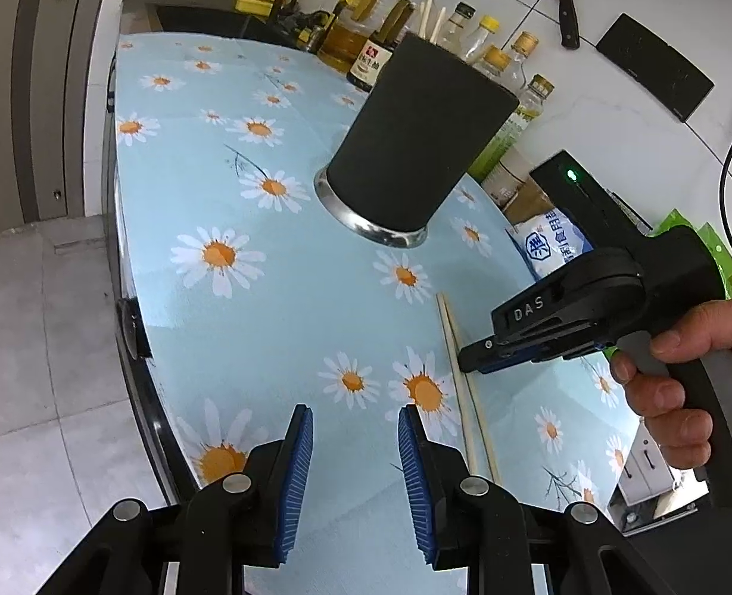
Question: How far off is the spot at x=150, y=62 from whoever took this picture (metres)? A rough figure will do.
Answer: Roughly 0.37 metres

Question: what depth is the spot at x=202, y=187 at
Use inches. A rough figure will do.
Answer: Roughly 10 inches

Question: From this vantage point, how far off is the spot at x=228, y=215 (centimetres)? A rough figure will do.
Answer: Roughly 25 centimetres

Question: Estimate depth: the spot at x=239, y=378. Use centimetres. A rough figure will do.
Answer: Roughly 18 centimetres

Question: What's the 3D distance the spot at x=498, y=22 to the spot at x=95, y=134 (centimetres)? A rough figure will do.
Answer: Roughly 122 centimetres

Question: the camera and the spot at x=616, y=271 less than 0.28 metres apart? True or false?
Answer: True

